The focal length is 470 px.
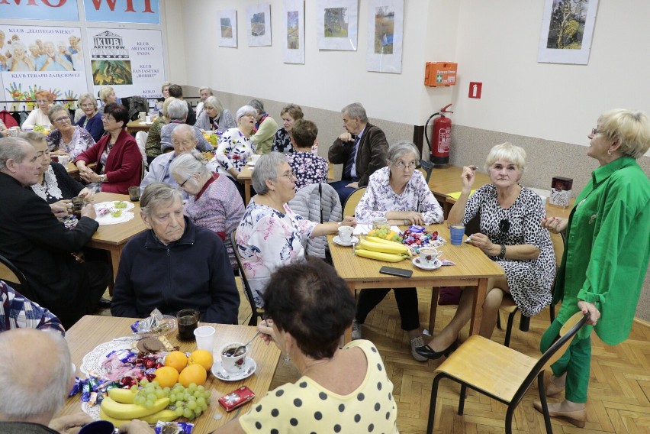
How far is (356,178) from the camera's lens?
5.23 m

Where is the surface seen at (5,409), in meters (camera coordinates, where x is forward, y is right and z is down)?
(1.10, -0.75, 0.45)

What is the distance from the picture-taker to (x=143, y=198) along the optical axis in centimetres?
233

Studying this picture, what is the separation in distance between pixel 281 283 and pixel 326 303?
0.48 ft

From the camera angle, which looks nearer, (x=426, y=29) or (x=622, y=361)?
(x=622, y=361)

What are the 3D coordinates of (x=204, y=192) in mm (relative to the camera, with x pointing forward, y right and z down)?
(3146, -811, -166)

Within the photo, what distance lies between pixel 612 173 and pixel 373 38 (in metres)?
3.86

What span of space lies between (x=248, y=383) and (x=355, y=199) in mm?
2160

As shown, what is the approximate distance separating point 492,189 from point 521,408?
136 centimetres

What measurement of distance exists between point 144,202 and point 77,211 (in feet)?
4.35

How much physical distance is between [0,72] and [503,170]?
9.79 m

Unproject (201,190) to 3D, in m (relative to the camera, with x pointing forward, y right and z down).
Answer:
(3.14, -0.83, -0.18)

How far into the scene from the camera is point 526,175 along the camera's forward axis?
4488 mm

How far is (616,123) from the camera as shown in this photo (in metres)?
2.26

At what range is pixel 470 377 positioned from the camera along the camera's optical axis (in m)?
2.20

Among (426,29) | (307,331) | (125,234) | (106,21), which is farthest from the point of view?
(106,21)

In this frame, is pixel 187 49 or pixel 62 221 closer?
pixel 62 221

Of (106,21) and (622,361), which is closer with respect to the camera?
(622,361)

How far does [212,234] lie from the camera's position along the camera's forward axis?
93.7 inches

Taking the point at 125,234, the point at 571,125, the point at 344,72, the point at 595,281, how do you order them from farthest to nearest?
1. the point at 344,72
2. the point at 571,125
3. the point at 125,234
4. the point at 595,281

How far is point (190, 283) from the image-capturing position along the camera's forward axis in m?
2.29

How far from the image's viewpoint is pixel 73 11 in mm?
9422

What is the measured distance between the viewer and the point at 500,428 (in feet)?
8.52
